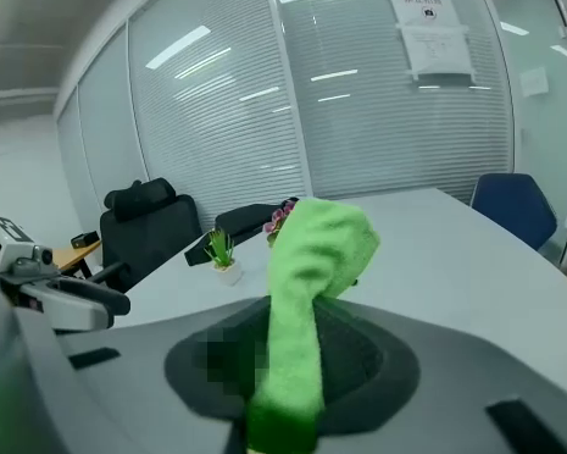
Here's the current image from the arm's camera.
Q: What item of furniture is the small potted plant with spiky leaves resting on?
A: The white table
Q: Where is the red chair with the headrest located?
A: The chair with the headrest is black, not red; it is at the left, behind the table.
Q: Is the gap between the camera and the cloth located at x=301, y=315 smaller than 20 centimetres?
A: yep
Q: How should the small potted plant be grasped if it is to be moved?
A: Gently, by its pot
